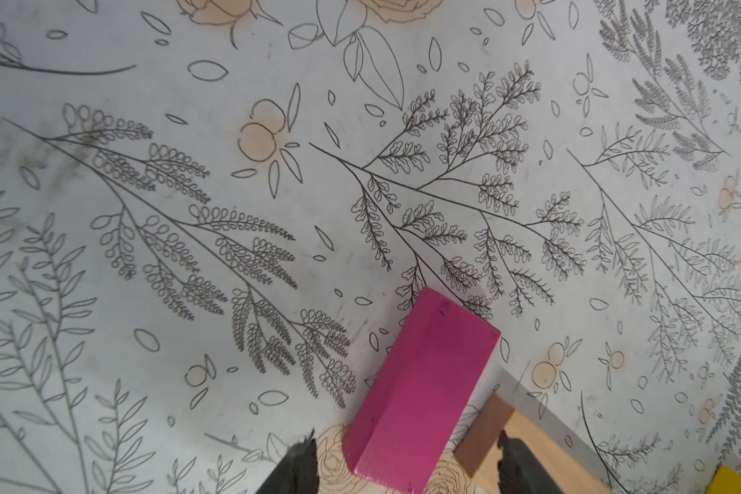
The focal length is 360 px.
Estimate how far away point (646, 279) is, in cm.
17.0
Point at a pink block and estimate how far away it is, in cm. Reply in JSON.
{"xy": [423, 389], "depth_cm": 11.9}
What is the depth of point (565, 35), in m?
0.141
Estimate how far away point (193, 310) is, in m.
0.106
